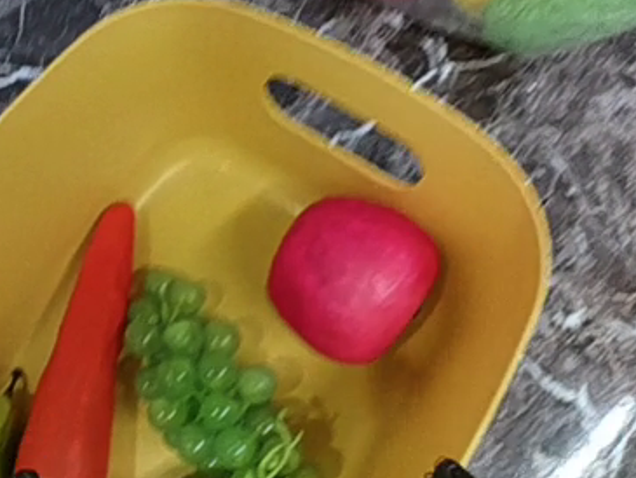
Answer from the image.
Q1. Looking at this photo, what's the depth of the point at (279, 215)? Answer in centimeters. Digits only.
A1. 32.2

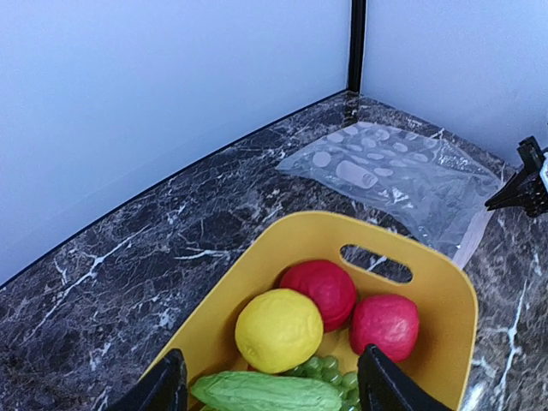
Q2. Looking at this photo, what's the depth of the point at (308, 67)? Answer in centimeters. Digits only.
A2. 67.0

